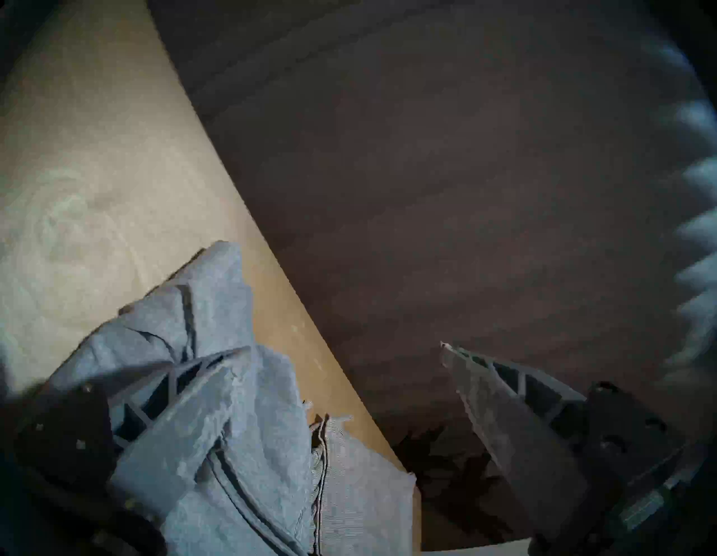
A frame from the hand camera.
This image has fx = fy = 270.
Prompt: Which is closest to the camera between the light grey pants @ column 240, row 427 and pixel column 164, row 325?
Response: pixel column 164, row 325

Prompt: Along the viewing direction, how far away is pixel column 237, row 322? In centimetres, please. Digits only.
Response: 20.7

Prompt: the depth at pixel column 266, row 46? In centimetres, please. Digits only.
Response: 61.7

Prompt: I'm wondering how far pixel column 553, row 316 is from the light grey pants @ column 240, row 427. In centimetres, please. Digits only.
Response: 110.5

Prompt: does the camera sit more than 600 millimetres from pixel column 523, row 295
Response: yes

